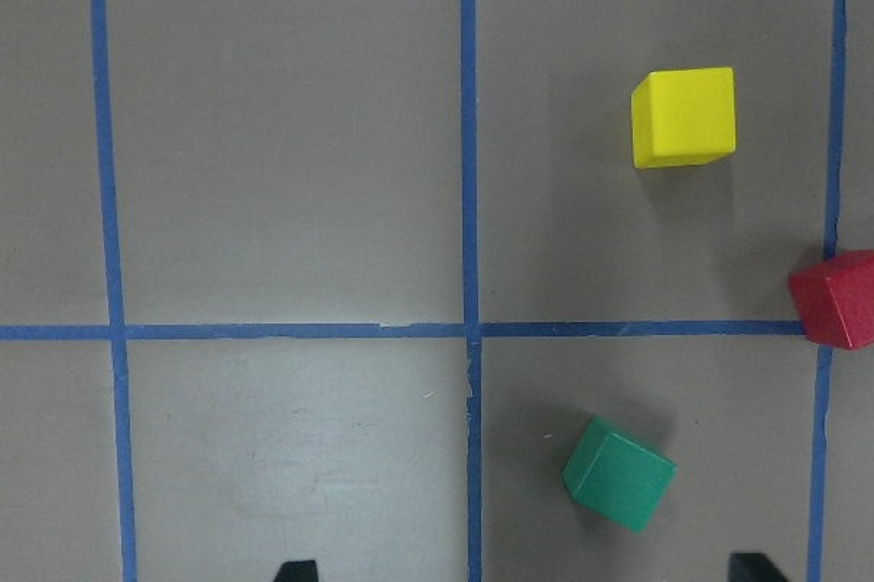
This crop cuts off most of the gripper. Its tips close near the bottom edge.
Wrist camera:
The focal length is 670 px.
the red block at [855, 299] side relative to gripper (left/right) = right
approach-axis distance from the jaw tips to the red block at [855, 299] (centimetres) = 25.3
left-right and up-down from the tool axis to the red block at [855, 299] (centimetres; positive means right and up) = [22.1, 4.9]
